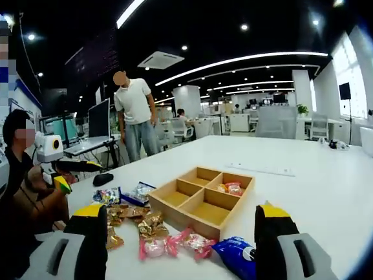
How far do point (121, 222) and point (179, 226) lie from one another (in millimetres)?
144

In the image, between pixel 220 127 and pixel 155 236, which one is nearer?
pixel 155 236

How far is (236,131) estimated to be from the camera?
5.029m

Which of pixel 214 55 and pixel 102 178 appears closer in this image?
pixel 102 178

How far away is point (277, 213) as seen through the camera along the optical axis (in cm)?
7.1

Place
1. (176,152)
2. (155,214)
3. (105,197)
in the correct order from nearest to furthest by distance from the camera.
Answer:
(155,214), (105,197), (176,152)

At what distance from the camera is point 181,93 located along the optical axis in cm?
534.8

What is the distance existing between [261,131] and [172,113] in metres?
4.626

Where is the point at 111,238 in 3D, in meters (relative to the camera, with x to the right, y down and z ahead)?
(-0.149, 0.196, 0.189)

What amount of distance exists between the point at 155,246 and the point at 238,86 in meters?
6.389

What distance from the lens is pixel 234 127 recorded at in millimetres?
5016

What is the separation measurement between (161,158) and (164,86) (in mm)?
5431

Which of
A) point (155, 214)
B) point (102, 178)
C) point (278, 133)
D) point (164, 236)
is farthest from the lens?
point (278, 133)

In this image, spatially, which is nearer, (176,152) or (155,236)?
(155,236)

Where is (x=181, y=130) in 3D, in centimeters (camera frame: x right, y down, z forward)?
(-11.9, -25.6, 359.7)

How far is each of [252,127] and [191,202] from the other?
553.0cm

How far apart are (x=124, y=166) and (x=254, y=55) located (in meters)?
4.174

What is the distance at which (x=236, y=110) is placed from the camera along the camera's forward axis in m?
5.433

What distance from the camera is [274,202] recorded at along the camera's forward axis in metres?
0.266

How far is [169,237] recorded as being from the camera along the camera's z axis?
0.665 ft

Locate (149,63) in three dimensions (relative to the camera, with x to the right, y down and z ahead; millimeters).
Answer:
(-945, -2020, 3100)

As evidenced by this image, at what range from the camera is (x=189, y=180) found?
42.9 cm

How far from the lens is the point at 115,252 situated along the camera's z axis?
0.167m
